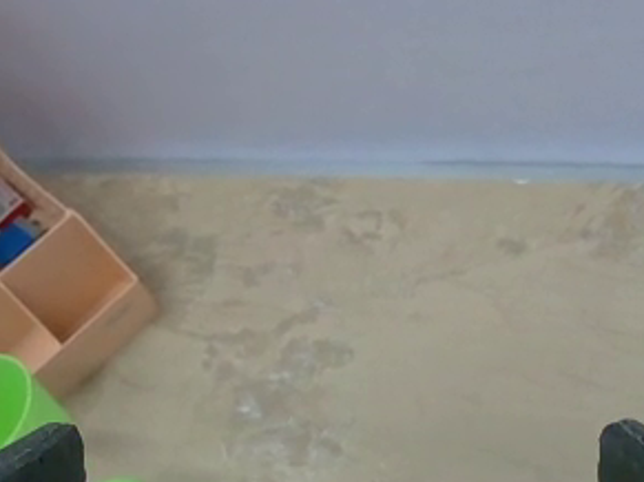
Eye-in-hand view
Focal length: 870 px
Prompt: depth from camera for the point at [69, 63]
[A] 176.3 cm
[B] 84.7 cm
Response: B

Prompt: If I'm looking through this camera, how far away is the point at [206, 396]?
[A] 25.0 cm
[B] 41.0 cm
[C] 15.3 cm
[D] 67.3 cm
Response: D

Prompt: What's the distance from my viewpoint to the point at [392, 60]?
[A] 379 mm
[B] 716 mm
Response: B

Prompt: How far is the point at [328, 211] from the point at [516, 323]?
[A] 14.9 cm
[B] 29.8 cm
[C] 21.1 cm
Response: C

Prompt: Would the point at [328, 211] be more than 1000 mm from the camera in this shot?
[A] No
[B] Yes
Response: A

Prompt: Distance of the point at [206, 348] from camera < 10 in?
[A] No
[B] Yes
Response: A

